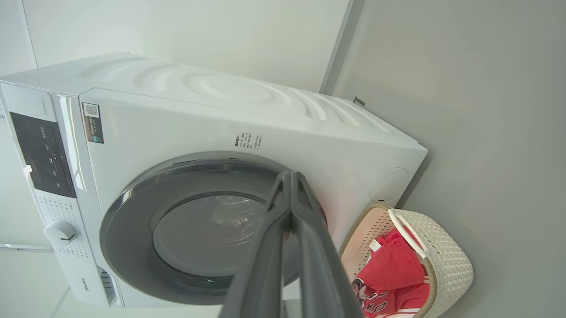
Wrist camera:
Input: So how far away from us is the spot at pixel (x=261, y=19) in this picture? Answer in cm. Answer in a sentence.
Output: Looking through the camera, the spot at pixel (x=261, y=19) is about 71.5 cm away.
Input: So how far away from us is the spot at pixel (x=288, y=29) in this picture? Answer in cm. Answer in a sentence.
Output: Looking through the camera, the spot at pixel (x=288, y=29) is about 74.2 cm away.
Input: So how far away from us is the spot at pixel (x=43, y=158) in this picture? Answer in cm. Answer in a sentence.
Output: Looking through the camera, the spot at pixel (x=43, y=158) is about 27.7 cm away.
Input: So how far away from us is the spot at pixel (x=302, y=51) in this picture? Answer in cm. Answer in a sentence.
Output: Looking through the camera, the spot at pixel (x=302, y=51) is about 78.8 cm away.
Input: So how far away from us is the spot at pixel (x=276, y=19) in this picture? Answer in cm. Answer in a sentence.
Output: Looking through the camera, the spot at pixel (x=276, y=19) is about 71.8 cm away.
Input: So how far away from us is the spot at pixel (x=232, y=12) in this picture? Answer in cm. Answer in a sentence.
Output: Looking through the camera, the spot at pixel (x=232, y=12) is about 70.6 cm away.
